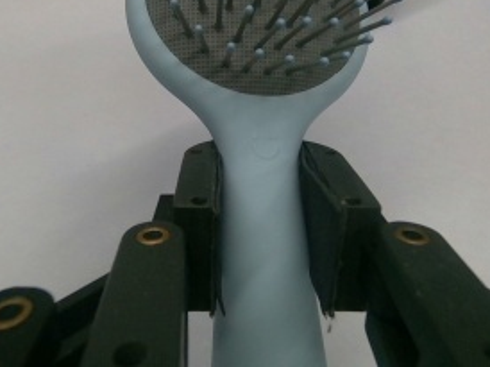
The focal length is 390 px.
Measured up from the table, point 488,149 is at 0.0 cm.
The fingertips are 5.7 cm off the table.
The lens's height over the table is 14.9 cm.
